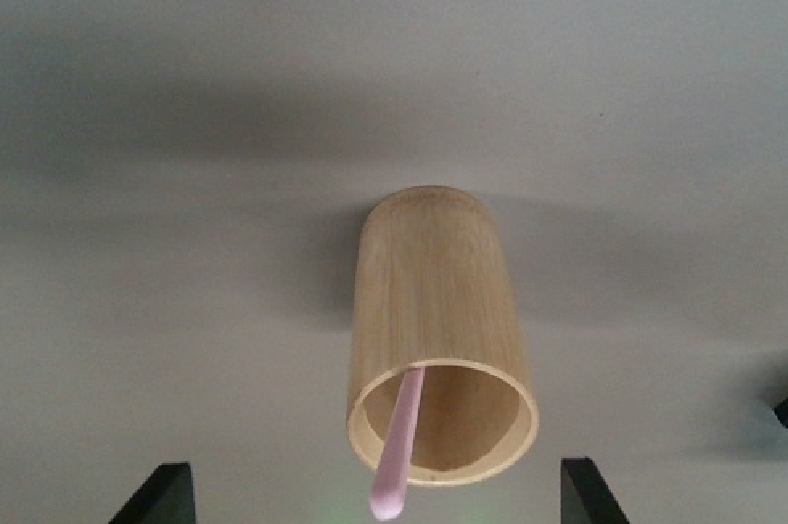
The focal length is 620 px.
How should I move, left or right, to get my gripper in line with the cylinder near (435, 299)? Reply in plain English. To center on the cylinder near (435, 299), the arm must translate right.
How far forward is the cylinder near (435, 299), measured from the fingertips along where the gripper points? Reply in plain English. The fingertips would come level with the cylinder near (435, 299) after a forward move of 0.106 m.
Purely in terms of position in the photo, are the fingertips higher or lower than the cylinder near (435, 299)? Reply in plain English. In the photo, the fingertips appear lower than the cylinder near (435, 299).
